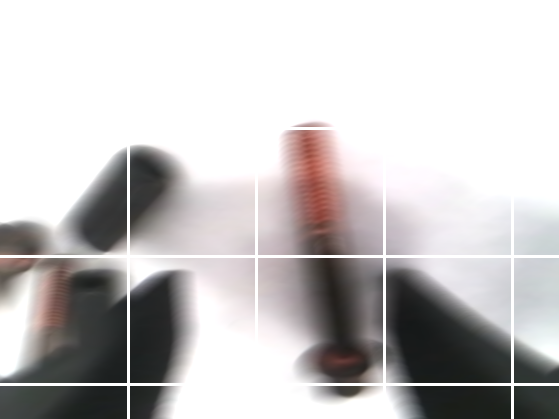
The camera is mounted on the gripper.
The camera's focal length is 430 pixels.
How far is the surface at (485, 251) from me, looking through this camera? 4.4 inches
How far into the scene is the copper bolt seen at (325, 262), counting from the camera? 4.4 inches
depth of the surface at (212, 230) 5.4 inches
